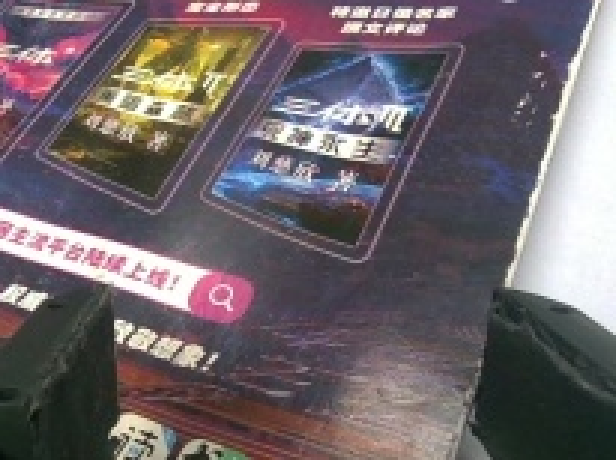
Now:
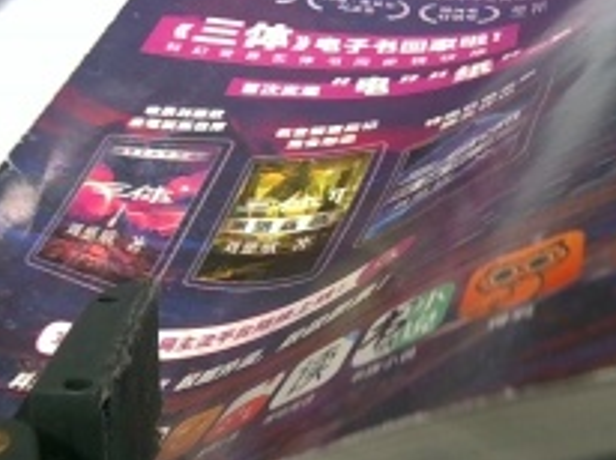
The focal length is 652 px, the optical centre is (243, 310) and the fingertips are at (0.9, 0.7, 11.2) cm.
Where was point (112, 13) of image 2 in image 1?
out of view
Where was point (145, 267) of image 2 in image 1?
[4, 130]
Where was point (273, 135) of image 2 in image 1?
out of view
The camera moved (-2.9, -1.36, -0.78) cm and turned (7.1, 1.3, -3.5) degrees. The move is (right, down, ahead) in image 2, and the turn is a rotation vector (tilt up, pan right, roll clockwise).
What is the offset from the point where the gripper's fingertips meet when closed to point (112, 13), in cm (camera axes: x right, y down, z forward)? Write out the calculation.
In image 1: out of view, so can't triangulate
Depth ≈ 28.5 cm
Right of the camera = (x - centre x) × depth / focal length = (112 - 243) × 28.5 / 652 = -5.7 cm
Down from the camera = (y - centre y) × depth / focal length = (13 - 310) × 28.5 / 652 = -13.0 cm
Offset = (right, down, depth) - fingertips = (-5.7, -13.0, 28.5) - (0.9, 0.7, 11.2) = (-6.6, -13.7, 17.3) cm
Between the fingers? no
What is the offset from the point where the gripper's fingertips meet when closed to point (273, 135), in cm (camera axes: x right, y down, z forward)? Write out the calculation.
In image 1: out of view, so can't triangulate
Depth ≈ 20.2 cm
Right of the camera = (x - centre x) × depth / focal length = (273 - 243) × 20.2 / 652 = 0.9 cm
Down from the camera = (y - centre y) × depth / focal length = (135 - 310) × 20.2 / 652 = -5.4 cm
Offset = (right, down, depth) - fingertips = (0.9, -5.4, 20.2) - (0.9, 0.7, 11.2) = (0.0, -6.1, 9.0) cm
Between the fingers? no
